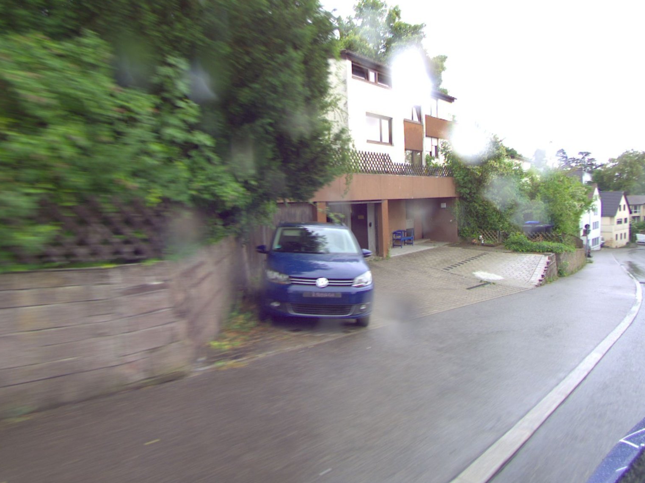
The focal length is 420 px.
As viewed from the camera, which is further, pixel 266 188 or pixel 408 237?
pixel 408 237

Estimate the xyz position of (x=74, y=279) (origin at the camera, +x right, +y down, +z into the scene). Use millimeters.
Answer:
(-2005, 299, 3289)

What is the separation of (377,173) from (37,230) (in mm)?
13584

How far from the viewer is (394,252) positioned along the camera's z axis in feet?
59.1

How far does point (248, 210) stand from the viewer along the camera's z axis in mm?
8366

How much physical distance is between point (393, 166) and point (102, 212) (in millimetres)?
14464

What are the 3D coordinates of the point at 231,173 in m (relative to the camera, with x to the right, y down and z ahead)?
(-1.10, -0.79, 5.00)

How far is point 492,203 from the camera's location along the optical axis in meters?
21.5

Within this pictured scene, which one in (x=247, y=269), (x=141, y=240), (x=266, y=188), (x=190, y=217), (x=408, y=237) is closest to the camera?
(x=141, y=240)

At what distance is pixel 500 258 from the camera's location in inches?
667

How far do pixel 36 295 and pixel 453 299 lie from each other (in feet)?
27.7

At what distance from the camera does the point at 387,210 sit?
1984cm

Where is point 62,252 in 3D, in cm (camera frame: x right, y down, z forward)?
(-215, 9, 336)

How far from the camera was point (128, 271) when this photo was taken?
11.9 feet

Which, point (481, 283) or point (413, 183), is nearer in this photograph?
point (481, 283)

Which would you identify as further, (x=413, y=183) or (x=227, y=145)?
(x=413, y=183)

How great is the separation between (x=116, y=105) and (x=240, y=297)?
5084mm

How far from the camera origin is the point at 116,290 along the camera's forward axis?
3529 mm

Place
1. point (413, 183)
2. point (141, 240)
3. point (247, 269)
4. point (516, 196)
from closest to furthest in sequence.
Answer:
point (141, 240) → point (247, 269) → point (413, 183) → point (516, 196)

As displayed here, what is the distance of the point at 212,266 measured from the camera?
5.81 metres

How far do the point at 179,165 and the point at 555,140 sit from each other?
101 ft

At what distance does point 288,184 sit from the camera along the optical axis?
7081 mm

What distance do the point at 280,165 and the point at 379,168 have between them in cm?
928
